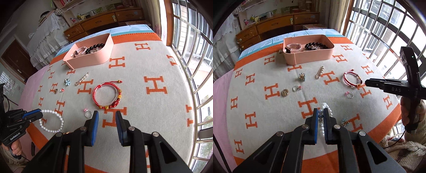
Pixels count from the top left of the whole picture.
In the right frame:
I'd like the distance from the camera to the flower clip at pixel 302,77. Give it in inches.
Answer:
Somewhere near 8.6 inches.
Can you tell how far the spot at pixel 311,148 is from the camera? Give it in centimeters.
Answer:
About 14.6 centimeters.
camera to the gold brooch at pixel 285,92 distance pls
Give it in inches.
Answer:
Depth: 7.9 inches.
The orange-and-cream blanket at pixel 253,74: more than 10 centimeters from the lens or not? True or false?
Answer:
true
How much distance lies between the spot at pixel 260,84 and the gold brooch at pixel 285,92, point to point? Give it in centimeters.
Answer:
Roughly 10.1 centimeters.
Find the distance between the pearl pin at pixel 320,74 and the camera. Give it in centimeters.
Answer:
Looks like 23.9 centimeters.
